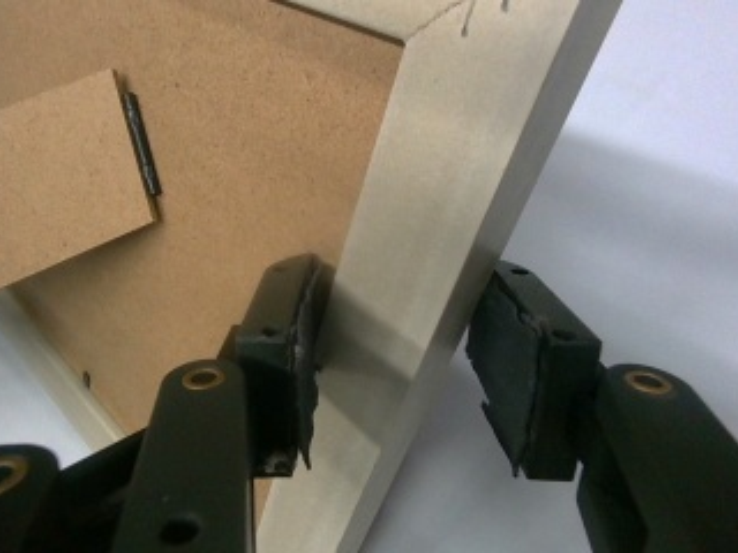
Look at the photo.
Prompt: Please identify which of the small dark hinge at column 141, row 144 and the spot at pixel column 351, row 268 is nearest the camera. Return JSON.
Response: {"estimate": "spot at pixel column 351, row 268"}

